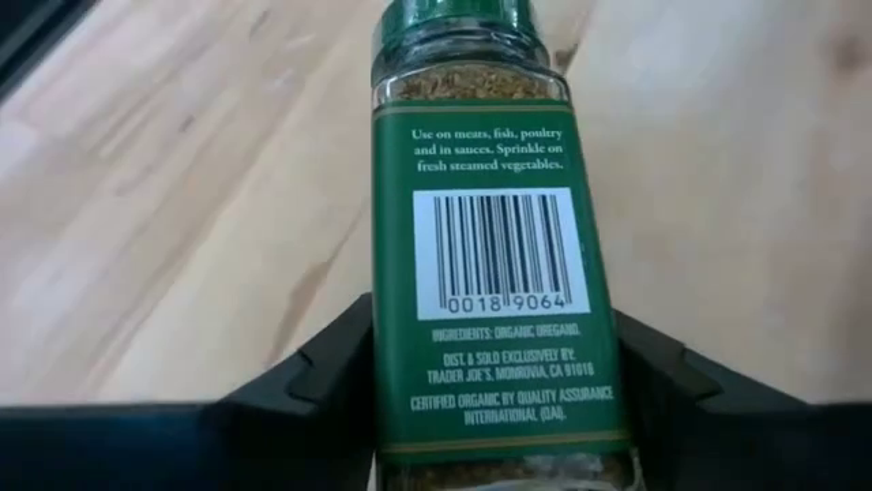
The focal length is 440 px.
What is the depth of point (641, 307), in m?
0.145
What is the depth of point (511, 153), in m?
0.083
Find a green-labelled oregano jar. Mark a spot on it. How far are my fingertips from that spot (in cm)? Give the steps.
Where the fingertips would meet: at (476, 319), depth: about 10.9 cm
Green-labelled oregano jar: at (495, 273), depth: about 7.5 cm
Forward = object depth - fingertip depth = 7.5 - 10.9 = -3.4 cm
Right of the fingertips: about 0.0 cm
Down from the fingertips: about -1.4 cm
Distance = sqrt(forward^2 + right^2 + down^2) = sqrt((-3.4)^2 + 0.0^2 + (-1.4)^2) = 3.7 cm
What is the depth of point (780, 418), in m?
0.047
